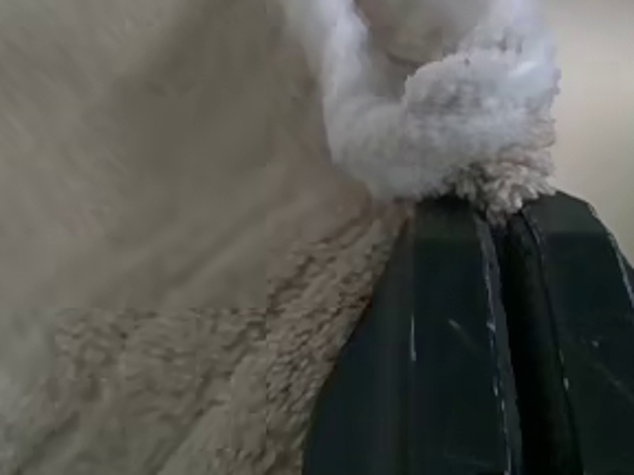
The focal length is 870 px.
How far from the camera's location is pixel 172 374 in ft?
0.331

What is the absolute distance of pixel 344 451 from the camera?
0.205 ft

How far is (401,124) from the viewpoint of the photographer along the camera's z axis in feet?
0.281

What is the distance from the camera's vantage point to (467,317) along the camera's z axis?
6.8 centimetres

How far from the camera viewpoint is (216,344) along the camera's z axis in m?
0.099

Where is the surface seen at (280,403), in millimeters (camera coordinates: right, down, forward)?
(-3, 15, 85)

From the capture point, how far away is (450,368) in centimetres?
6.4

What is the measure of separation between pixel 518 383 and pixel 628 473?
12 mm

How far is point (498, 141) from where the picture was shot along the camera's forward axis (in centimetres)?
8.3

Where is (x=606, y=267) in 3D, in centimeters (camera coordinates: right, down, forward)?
(2.4, 0.3, 7.2)

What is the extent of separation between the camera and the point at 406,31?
10.0 centimetres

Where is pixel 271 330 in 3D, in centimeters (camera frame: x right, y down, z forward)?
(-0.4, 1.0, 9.3)

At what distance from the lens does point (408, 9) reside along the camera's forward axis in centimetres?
10.0
